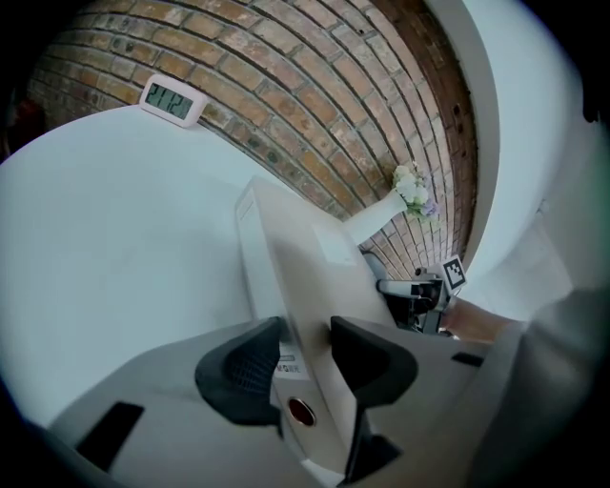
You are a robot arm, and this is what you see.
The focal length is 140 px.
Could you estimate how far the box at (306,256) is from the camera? 5.0 inches
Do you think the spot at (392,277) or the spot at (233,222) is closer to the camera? the spot at (233,222)
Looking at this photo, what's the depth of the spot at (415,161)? 14.0 inches
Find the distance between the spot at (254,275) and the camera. 4.6 inches
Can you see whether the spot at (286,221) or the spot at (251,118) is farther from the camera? the spot at (251,118)
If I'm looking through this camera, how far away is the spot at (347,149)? 14.0 inches
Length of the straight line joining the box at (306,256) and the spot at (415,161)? 19.8 inches
